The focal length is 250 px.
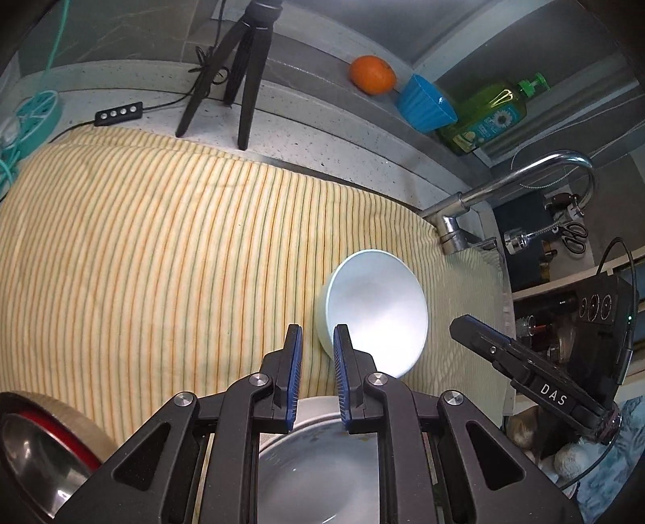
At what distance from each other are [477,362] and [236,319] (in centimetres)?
41.9

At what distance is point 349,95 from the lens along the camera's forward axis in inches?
11.93

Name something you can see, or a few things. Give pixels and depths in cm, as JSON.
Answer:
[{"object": "green dish-soap bottle", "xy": [484, 111], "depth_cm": 31.1}, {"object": "black tripod", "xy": [238, 69], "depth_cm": 21.1}, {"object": "yellow striped cloth", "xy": [169, 258], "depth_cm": 17.7}]

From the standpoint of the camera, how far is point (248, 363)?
18.7 cm

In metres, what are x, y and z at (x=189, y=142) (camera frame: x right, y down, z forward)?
(-0.149, -0.145, 0.234)

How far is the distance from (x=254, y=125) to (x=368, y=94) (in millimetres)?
186

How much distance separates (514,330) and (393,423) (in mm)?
653

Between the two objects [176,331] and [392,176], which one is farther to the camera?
[392,176]

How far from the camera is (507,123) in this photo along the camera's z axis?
0.307 meters

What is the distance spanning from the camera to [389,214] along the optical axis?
32.6cm

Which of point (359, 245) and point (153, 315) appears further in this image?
point (359, 245)

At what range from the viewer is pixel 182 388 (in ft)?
0.510

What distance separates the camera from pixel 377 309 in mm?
235

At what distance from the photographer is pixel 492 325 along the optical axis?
418 millimetres

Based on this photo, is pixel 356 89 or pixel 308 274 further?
pixel 356 89

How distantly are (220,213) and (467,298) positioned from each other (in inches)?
16.17

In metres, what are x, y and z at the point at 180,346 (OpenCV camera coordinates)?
(-0.105, 0.060, 0.163)

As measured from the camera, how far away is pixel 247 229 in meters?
0.220
